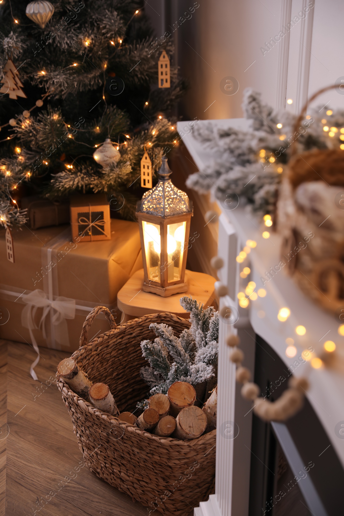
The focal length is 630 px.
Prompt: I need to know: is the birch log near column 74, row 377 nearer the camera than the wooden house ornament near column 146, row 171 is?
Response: yes

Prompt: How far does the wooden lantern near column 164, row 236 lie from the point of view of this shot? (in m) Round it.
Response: 1.8

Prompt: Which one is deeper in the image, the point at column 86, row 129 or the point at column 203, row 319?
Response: point at column 86, row 129

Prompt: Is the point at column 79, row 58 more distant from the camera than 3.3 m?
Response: no

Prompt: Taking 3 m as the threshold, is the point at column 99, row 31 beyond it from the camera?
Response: no

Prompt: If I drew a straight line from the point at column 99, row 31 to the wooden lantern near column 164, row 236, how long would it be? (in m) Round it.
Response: 0.6

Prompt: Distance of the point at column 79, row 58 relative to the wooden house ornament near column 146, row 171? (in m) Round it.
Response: 0.4

